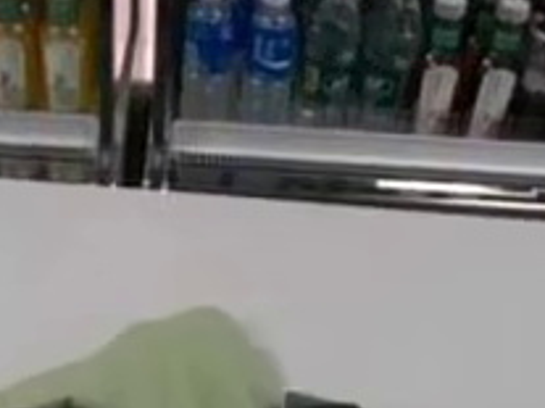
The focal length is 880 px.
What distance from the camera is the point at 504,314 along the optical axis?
0.274 meters

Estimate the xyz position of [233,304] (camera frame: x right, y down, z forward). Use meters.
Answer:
(-0.012, 0.030, 0.263)

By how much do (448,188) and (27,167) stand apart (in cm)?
54.6

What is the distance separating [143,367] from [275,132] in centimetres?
92.4

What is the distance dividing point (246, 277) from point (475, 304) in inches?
2.85

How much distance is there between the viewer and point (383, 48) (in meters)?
1.146

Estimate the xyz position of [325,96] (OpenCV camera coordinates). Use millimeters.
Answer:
(66, -138, 1172)

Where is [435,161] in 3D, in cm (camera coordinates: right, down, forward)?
(20.5, -5.1, 114.2)

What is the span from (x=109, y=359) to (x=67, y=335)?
0.015 m

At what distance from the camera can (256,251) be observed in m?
0.286

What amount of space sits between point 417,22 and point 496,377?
36.46 inches

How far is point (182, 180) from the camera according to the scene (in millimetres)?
1137

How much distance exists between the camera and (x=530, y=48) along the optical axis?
1.148 meters

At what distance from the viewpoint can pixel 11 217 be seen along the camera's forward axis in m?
0.285

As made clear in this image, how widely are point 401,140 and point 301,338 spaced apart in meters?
0.935

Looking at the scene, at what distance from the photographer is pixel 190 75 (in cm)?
113.1

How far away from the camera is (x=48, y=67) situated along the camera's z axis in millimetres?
1129

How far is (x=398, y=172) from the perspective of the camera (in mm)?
1135
